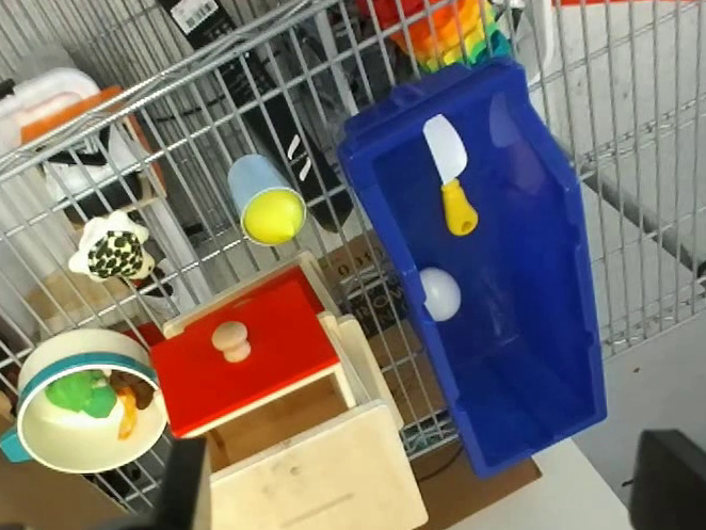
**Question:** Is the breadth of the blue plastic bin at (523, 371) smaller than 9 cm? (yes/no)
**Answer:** No

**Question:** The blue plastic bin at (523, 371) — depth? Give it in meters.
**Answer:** 0.765 m

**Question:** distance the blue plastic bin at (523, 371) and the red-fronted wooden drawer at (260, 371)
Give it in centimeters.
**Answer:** 36.9 cm

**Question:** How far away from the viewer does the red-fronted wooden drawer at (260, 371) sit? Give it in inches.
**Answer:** 19.4 in

